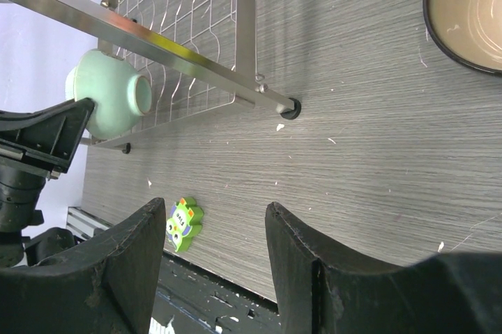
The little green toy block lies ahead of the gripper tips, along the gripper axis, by 0.13 m.
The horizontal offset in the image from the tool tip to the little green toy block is 0.05 m to the left.
